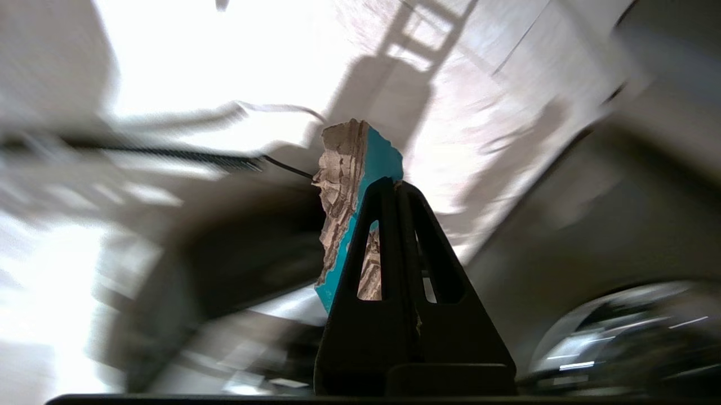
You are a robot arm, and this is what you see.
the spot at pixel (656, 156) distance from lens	74 centimetres
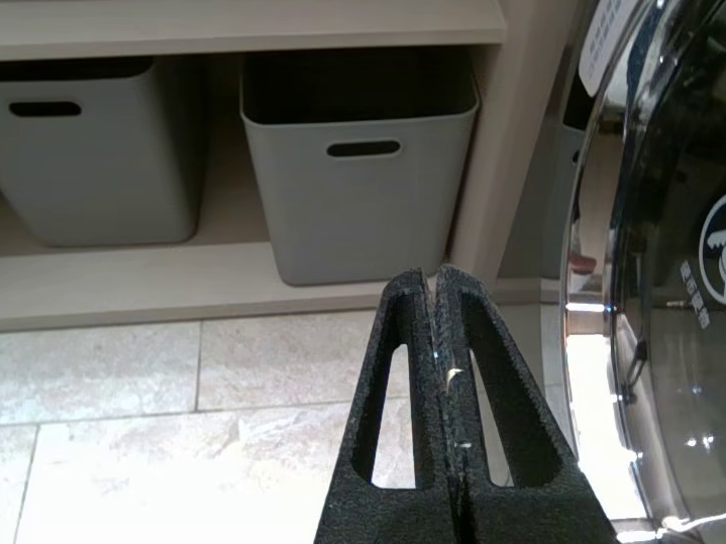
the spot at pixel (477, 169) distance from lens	75 centimetres
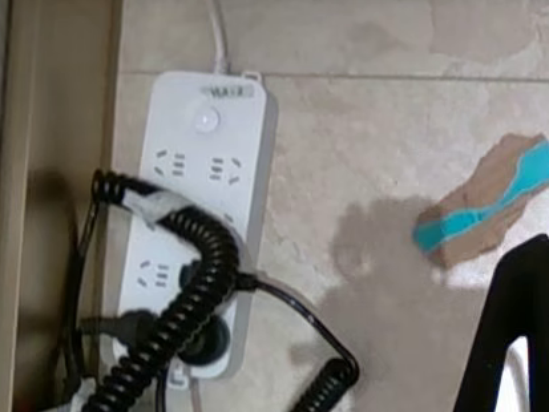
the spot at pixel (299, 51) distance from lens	72 centimetres
